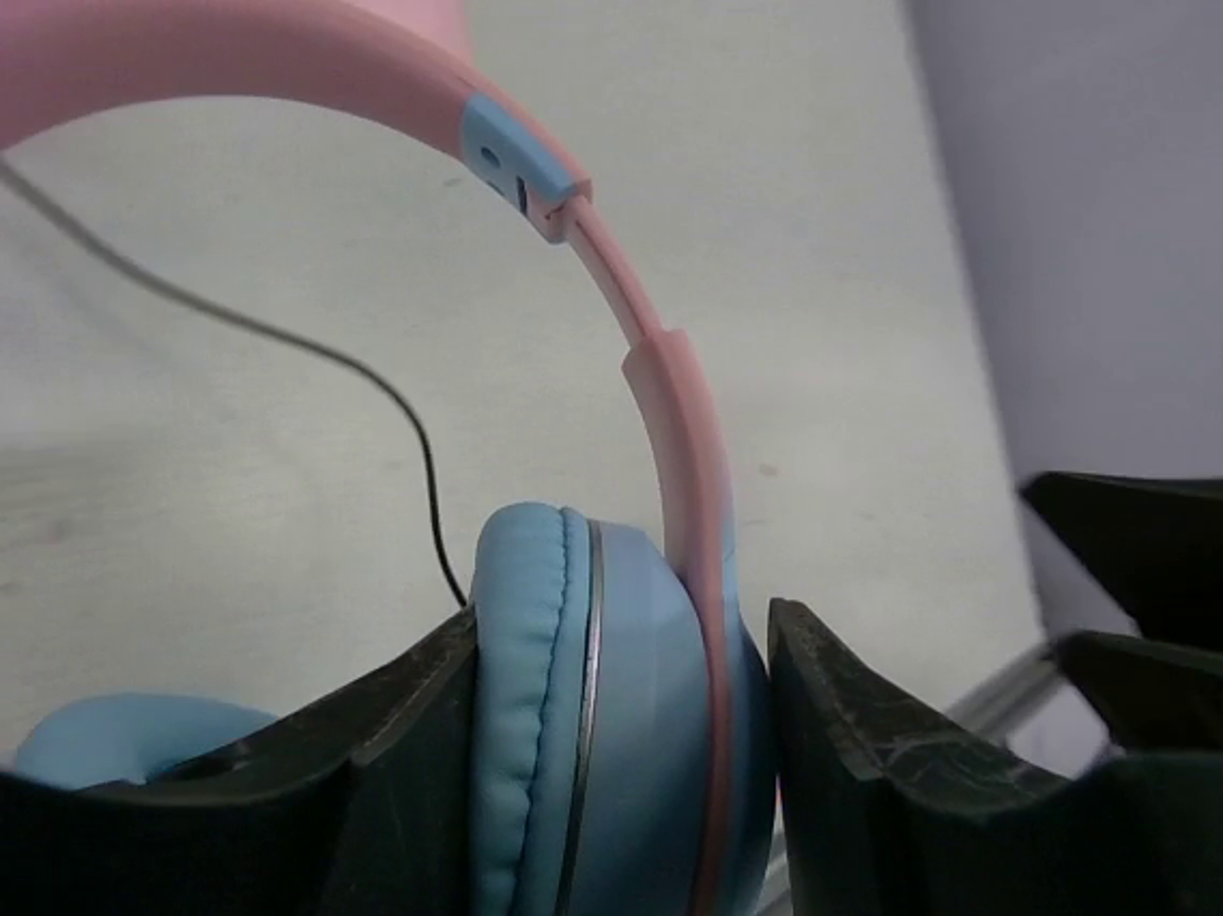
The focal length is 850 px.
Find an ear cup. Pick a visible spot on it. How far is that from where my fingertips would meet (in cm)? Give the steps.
Where the fingertips would meet: pixel (641, 617), depth ≈ 14.9 cm
Ear cup: pixel (531, 588), depth ≈ 12.3 cm
Ahead = object depth - fingertip depth = 12.3 - 14.9 = -2.6 cm
Right of the fingertips ≈ -1.5 cm
Down from the fingertips ≈ -0.7 cm
Total distance = √(ahead² + right² + down²) = √((-2.6)² + (-1.5)² + (-0.7)²) = 3.1 cm
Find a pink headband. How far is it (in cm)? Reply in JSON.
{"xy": [383, 61], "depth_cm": 14.4}
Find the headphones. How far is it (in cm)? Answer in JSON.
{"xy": [624, 738], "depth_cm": 11.3}
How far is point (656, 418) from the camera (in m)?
0.147
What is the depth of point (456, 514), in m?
0.330
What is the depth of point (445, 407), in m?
0.335
